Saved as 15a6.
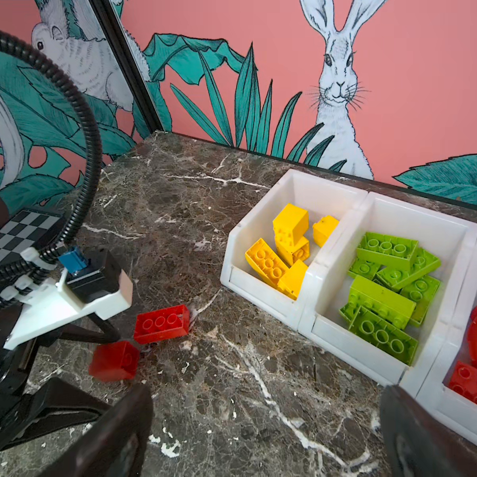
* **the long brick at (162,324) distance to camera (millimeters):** 335
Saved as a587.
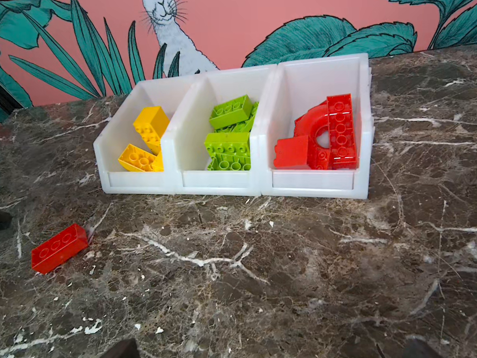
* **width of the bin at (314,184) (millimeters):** 131
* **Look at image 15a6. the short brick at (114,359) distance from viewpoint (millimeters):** 308
